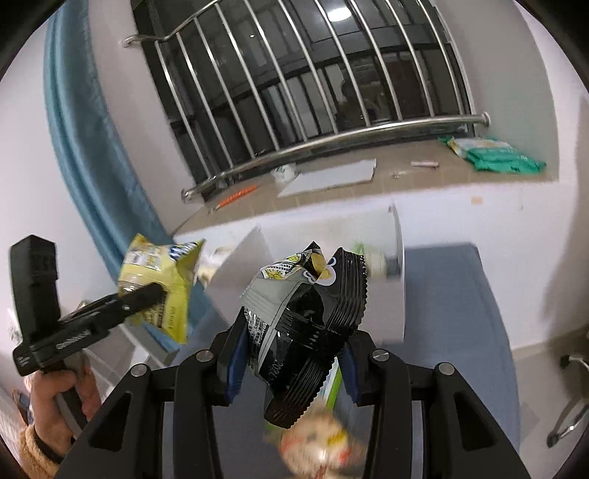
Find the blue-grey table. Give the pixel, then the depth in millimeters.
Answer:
(452, 331), 243 millimeters

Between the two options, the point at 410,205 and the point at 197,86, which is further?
the point at 197,86

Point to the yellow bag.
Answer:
[158,280]

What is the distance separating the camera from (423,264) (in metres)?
0.38

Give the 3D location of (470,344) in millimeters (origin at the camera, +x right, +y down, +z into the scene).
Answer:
(240, 121, 213)

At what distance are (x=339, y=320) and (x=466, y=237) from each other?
0.47 metres

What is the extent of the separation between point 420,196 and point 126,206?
2.545 feet

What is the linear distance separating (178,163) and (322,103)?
63.9cm

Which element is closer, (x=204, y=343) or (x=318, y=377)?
(x=318, y=377)

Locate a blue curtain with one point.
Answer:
(84, 147)

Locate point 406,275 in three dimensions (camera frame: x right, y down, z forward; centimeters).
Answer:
(20.9, 4.0, 37.1)

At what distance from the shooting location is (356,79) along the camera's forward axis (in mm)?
630

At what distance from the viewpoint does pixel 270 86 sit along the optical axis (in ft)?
2.44

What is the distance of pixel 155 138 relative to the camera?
0.70m

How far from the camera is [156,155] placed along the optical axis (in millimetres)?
719

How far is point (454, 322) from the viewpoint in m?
0.25

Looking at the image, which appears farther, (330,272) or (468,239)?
(468,239)

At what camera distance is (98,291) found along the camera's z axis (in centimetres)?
71.5

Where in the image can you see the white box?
(368, 272)

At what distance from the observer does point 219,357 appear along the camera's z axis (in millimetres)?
74

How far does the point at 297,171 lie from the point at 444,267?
0.58 meters
